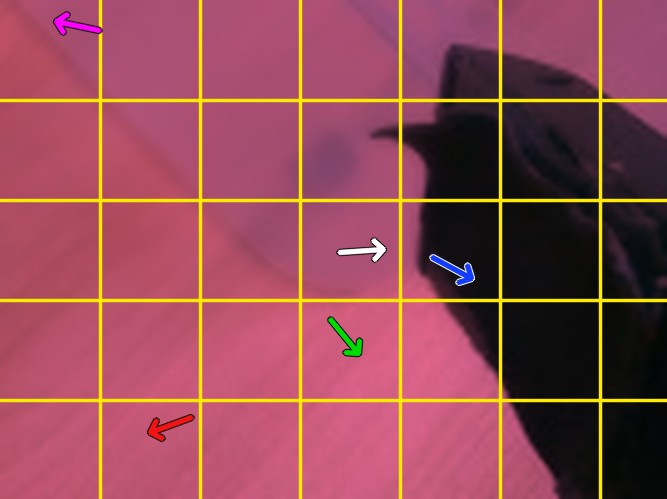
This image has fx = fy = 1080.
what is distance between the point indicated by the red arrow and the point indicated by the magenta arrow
Approx. 9.0 cm
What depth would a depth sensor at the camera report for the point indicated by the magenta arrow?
Approx. 22.6 cm
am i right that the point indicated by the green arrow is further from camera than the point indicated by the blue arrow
Yes
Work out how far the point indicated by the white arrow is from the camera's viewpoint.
Approx. 25.1 cm
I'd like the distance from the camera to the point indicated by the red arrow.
Approx. 21.9 cm
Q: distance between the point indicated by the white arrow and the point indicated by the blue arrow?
Approx. 14.6 cm
